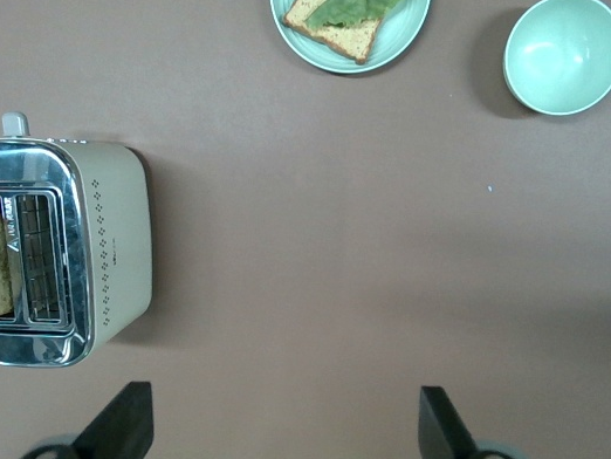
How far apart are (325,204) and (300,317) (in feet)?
0.556

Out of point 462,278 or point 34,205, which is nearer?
point 34,205

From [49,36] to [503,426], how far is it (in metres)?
0.849

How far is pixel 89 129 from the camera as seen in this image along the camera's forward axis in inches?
25.27

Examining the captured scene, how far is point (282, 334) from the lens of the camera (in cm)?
66.4

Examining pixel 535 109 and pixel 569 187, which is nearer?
pixel 535 109

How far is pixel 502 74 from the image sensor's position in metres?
0.582

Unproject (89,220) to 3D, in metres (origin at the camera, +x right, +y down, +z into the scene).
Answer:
(-0.230, -0.009, 0.487)

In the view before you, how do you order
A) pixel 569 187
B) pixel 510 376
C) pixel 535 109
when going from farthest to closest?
pixel 510 376, pixel 569 187, pixel 535 109

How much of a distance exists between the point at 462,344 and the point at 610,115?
36.2 centimetres

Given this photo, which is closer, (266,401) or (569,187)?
(569,187)

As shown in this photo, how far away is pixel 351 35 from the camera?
56.8 centimetres

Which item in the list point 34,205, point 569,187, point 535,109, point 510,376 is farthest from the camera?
point 510,376

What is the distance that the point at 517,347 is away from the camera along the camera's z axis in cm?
63.5

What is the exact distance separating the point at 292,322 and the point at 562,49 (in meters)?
0.505

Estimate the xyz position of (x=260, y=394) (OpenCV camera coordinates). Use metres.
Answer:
(-0.068, 0.249, 0.682)

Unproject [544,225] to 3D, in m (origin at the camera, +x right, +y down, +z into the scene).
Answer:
(0.325, -0.006, 0.606)

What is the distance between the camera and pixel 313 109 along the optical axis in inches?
24.07

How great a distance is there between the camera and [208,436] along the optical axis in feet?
2.300

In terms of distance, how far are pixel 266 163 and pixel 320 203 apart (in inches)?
3.62

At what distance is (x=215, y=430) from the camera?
0.698 m

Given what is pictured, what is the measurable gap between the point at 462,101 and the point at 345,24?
18.1cm

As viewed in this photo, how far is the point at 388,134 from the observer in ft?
1.993
